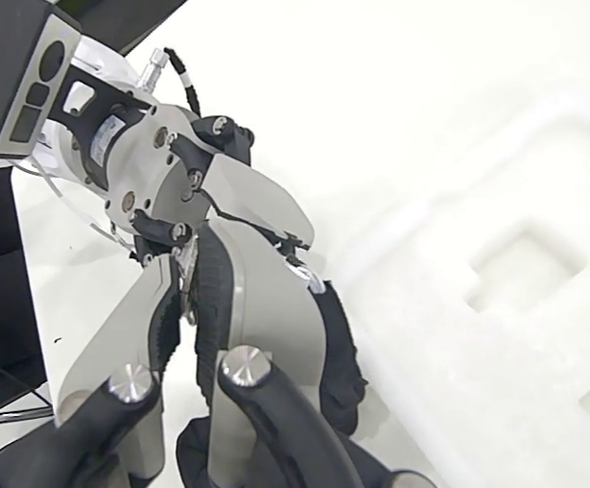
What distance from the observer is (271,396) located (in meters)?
0.079

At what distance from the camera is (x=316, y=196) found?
0.383 metres

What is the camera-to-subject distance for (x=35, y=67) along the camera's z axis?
172 millimetres

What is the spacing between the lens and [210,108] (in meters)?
0.464

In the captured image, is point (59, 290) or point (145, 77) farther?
point (59, 290)

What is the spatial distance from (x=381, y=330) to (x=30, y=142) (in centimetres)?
23.1

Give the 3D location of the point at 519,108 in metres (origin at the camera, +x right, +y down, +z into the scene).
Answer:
(0.156, -0.096, 0.354)

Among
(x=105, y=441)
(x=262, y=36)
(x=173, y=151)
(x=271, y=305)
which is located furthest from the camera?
(x=262, y=36)

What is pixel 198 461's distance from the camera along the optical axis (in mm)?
318

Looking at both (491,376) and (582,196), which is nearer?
(491,376)

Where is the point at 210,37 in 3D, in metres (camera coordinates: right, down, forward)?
(-0.097, -0.229, 0.504)

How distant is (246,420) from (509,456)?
225mm

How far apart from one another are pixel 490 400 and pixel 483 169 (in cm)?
14.8

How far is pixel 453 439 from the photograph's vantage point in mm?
269

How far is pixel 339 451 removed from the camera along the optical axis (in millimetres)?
74

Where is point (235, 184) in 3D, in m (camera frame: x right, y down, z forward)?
(-0.028, -0.025, 0.199)

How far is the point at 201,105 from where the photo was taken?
1.541 ft

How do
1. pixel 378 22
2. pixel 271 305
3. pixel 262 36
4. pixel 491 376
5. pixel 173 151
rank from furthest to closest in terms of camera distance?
pixel 262 36 → pixel 378 22 → pixel 491 376 → pixel 173 151 → pixel 271 305

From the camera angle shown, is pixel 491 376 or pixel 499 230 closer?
pixel 491 376

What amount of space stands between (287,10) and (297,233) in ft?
1.168

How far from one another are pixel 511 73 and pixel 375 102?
0.099m

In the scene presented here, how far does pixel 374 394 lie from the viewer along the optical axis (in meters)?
0.312

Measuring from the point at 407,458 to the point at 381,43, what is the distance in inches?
13.06
